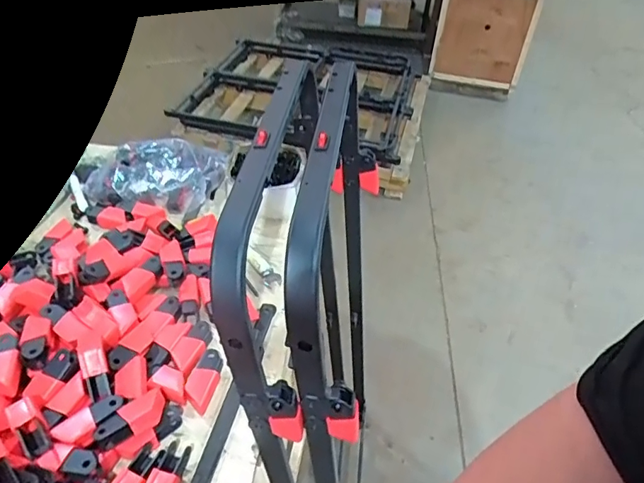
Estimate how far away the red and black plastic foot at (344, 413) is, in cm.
55.4
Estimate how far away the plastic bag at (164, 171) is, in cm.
104.4
